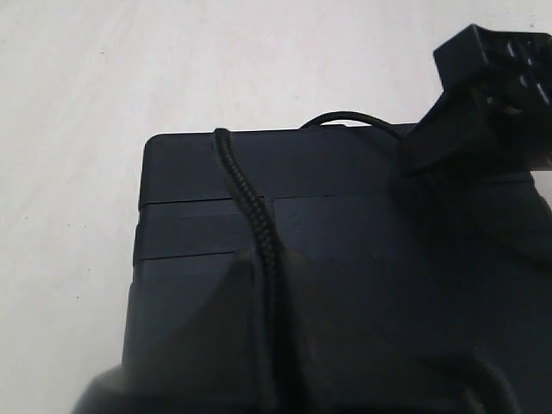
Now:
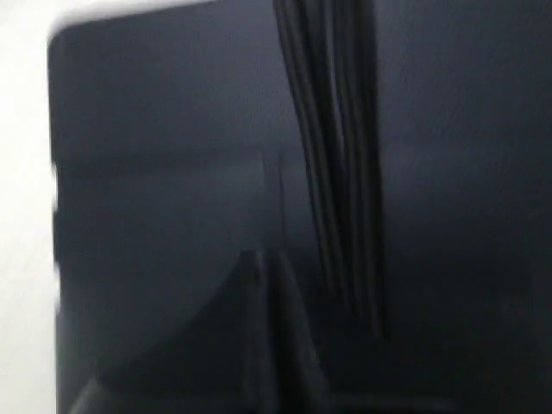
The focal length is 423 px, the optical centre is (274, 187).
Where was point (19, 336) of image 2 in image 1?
[64, 233]
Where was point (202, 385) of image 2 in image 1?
on the gripper
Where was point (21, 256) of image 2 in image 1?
[64, 178]
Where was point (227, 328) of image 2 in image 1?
on the gripper
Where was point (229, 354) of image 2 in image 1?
on the gripper
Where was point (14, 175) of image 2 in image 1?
[56, 118]
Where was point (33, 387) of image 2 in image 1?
[76, 268]
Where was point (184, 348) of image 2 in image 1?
on the gripper
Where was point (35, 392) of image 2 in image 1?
[79, 271]
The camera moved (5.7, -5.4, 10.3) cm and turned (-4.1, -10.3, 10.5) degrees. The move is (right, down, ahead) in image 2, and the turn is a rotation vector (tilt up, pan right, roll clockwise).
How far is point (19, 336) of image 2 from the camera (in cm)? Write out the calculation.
In image 1: (64, 233)
Lens distortion: small
Without the rotation = (64, 233) rotated by (4.1, 10.3, -10.5) degrees = (161, 229)
Shift in x = 161 - 19 = 142 px
Pixels from centre = 161 - 274 = -113 px
Depth = (focal length * move right - pixels from centre * move ahead) / shift = (423 * 5.7 - (-113) * 10.3) / 142 = (2411.1 - (-1163.9)) / 142 = 3575 / 142 = 25.2 cm
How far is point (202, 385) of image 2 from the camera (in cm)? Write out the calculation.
In image 1: it moves with the camera, so can't triangulate
Estimated depth ≈ 5.4 cm
